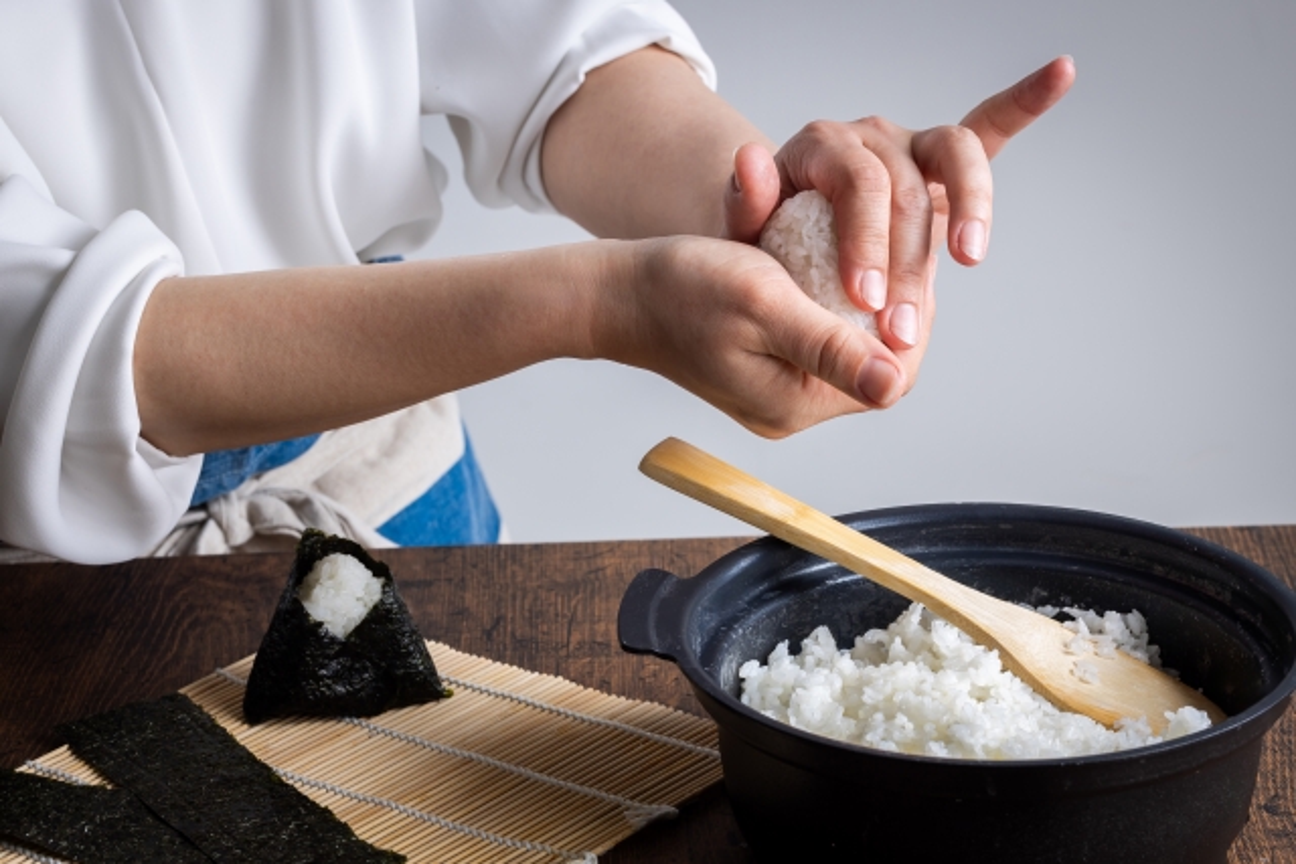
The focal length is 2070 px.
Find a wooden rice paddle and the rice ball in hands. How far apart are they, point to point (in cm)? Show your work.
Wooden rice paddle: pixel (936, 591), depth ≈ 72.1 cm
Rice ball in hands: pixel (813, 253), depth ≈ 78.4 cm
Offset across the image ≈ 12.9 cm
Depth offset = 78.4 - 72.1 = 6.3 cm
Distance = √(offset across the image² + depth offset²) = √(12.9² + 6.3²) = 14.4 cm
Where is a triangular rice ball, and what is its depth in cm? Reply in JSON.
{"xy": [335, 658], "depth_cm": 78.7}
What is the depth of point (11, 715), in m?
0.812
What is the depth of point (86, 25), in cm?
92.5
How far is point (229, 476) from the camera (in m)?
0.980
